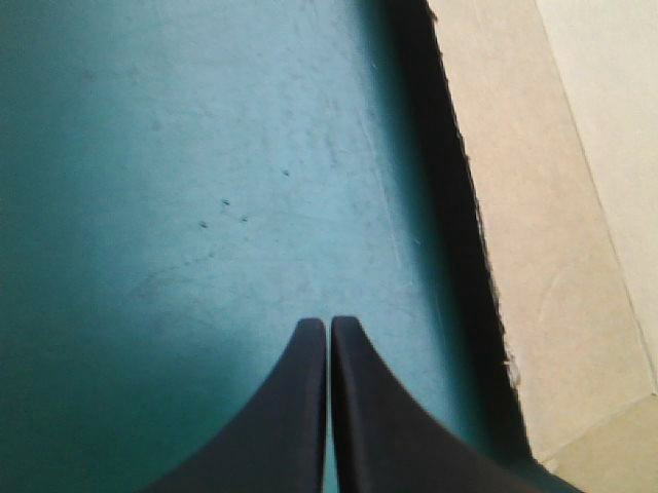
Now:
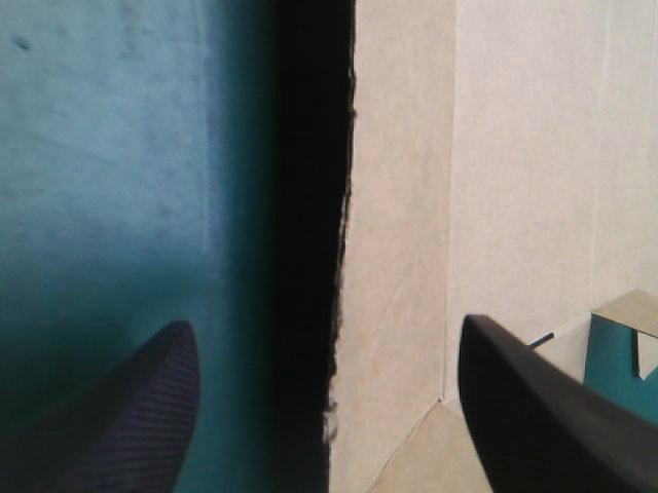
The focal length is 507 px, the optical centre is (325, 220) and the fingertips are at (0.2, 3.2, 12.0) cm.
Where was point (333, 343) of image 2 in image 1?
[497, 310]
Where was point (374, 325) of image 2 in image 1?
[536, 303]
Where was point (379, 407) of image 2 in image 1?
[564, 373]
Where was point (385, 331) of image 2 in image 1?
[550, 310]
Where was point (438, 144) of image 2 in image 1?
[568, 170]
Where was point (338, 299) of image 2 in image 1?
[491, 278]
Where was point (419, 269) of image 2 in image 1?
[577, 266]
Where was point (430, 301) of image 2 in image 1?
[603, 295]
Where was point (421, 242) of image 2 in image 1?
[571, 244]
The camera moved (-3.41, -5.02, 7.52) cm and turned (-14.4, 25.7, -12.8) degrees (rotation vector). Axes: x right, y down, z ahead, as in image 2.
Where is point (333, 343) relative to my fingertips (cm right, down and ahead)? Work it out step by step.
In image 1: (497, 310)
Lens distortion: small
Corrected for the turn = (497, 310) rotated by (14.4, -25.7, 12.8) degrees = (254, 188)
Disparity in y = 188 - 343 = -155 px
Pixels from centre = 188 - 220 = -32 px
Depth = (focal length * move down - pixels from centre * move ahead) / disparity = (507 * (-5.02) - (-32) * 7.52) / (-155) = (-2545.14 - (-240.64)) / (-155) = -2304.5 / (-155) = 14.9 cm
Right of the camera = (x - centre x) * depth / focal length = (333 - 325) * 14.9 / 507 = 0.2 cm
Down from the camera = (y - centre y) * depth / focal length = (343 - 220) * 14.9 / 507 = 3.6 cm
Offset = (right, down, depth) - fingertips = (0.2, 3.6, 14.9) - (0.2, 3.2, 12.0) = (0.0, 0.4, 2.9) cm
Between the fingers? no
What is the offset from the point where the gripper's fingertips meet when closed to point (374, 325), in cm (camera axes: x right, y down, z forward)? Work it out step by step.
In image 1: (536, 303)
Lens distortion: small
Corrected for the turn = (536, 303) rotated by (14.4, -25.7, 12.8) degrees = (289, 189)
Disparity in y = 189 - 325 = -136 px
Pixels from centre = 189 - 220 = -31 px
Depth = (focal length * move down - pixels from centre * move ahead) / disparity = (507 * (-5.02) - (-31) * 7.52) / (-136) = (-2545.14 - (-233.12)) / (-136) = -2312.02 / (-136) = 17.0 cm
Right of the camera = (x - centre x) * depth / focal length = (374 - 325) * 17.0 / 507 = 1.6 cm
Down from the camera = (y - centre y) * depth / focal length = (325 - 220) * 17.0 / 507 = 3.5 cm
Offset = (right, down, depth) - fingertips = (1.6, 3.5, 17.0) - (0.2, 3.2, 12.0) = (1.4, 0.3, 5.0) cm
Between the fingers? no
